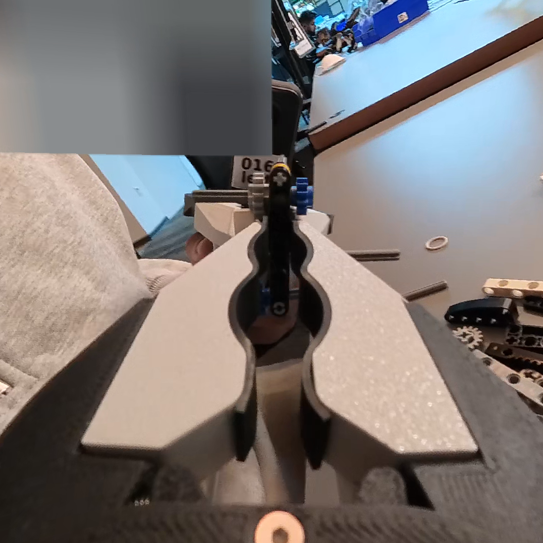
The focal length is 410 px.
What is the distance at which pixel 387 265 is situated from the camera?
33.0 cm

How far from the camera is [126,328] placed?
8.8cm

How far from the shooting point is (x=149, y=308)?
93mm

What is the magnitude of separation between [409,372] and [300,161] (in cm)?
85.8

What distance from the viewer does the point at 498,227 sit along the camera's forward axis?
295 millimetres

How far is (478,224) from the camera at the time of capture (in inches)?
12.24

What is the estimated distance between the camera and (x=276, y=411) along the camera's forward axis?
269 mm

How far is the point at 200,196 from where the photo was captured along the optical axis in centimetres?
22.3

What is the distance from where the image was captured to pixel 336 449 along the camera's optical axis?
73 mm

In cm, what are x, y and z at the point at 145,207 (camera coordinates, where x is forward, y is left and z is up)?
(410.3, 126.1, 65.2)

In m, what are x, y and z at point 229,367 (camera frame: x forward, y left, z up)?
(0.078, 0.008, -0.018)

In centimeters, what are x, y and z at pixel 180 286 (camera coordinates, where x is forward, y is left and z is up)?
(9.9, 2.2, -0.3)

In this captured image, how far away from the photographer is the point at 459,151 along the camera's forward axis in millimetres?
437
